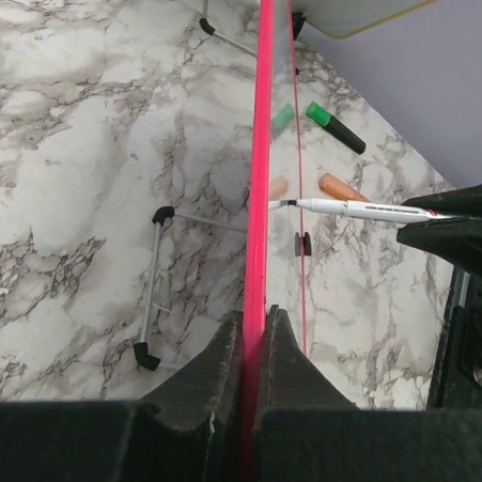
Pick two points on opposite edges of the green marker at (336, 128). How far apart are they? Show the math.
Physical span ≈ 10.4 cm
Edge pixels: (309, 106), (363, 150)
Span in pixels = √((363 - 309)² + (150 - 106)²) = 70 px
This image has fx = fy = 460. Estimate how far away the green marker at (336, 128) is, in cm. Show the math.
Distance = focal length · physical span / span in pixels = 460 · 10.4 / 70 = 68.3 cm
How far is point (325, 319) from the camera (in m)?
0.498
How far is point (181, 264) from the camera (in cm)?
42.4
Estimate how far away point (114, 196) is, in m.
0.417
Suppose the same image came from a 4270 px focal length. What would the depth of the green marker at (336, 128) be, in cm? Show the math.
Distance = focal length · physical span / span in pixels = 4270 · 10.4 / 70 = 634.4 cm
